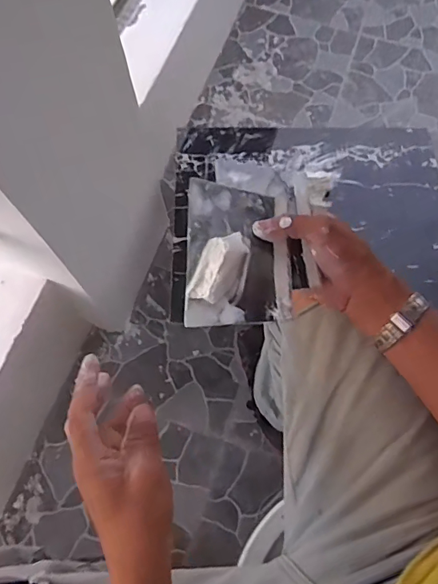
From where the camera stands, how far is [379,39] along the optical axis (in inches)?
49.45

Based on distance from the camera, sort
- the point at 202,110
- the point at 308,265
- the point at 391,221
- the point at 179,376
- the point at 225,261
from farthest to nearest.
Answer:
the point at 202,110 → the point at 179,376 → the point at 391,221 → the point at 308,265 → the point at 225,261

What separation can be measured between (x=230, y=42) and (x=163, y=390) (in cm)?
98.2

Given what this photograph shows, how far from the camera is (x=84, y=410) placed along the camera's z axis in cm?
36.0

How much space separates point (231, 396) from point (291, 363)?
44.1 centimetres

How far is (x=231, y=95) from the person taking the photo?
1216 millimetres

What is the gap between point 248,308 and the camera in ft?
1.300

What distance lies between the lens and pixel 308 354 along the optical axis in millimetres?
484

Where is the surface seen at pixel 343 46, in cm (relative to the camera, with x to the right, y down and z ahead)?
(35.3, -69.3, 126.7)

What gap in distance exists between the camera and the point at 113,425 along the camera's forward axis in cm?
40.9

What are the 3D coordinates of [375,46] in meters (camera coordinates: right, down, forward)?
(0.441, -0.688, 1.250)

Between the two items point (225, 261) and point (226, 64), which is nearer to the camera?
point (225, 261)

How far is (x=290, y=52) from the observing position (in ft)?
4.137

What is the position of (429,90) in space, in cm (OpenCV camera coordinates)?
(56.0, -53.7, 117.5)

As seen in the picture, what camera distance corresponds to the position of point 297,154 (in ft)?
2.987

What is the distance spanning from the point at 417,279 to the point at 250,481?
489 millimetres

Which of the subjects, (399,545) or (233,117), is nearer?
(399,545)

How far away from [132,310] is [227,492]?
416 millimetres

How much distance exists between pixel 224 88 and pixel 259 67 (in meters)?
0.123

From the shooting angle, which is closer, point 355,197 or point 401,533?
point 401,533

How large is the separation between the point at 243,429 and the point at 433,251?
499 millimetres

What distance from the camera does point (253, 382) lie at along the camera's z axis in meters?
0.824

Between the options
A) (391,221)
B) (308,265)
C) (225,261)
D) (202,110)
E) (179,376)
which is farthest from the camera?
(202,110)
